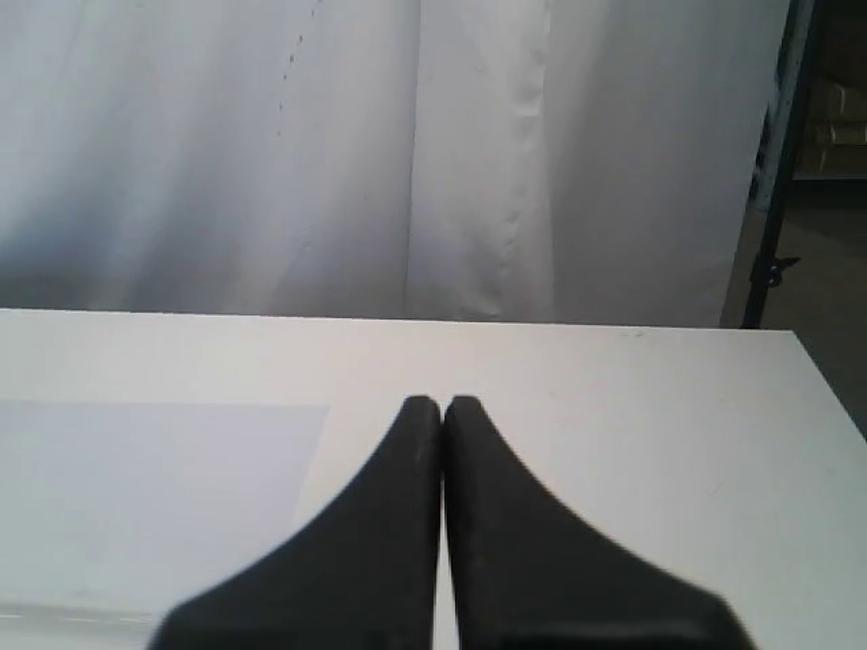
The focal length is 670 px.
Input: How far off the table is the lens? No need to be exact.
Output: 35 cm
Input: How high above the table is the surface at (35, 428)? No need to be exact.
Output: 0 cm
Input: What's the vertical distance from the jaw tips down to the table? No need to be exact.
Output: 26 cm
